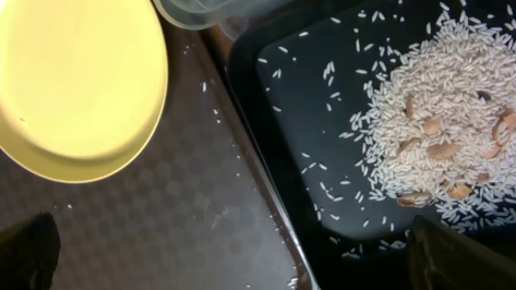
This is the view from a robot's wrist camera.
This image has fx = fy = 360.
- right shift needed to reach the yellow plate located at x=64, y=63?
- Nope.
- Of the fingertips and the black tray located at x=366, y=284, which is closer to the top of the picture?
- The fingertips.
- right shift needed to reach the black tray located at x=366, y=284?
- Yep.
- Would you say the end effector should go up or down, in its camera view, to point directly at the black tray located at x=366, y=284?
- Down.
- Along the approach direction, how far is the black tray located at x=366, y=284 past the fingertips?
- 10.4 centimetres.
